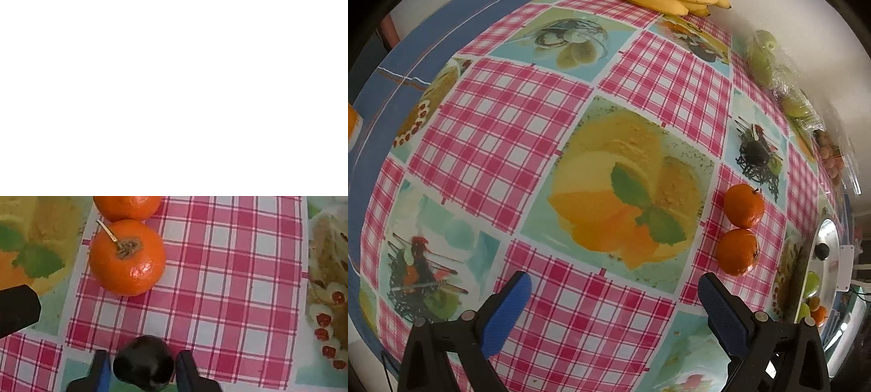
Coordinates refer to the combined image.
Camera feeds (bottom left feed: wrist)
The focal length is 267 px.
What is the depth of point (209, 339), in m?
0.127
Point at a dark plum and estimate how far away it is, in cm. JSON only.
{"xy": [143, 369], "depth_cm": 11.0}
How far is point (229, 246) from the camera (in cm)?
13.5
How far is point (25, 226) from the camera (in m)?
0.167
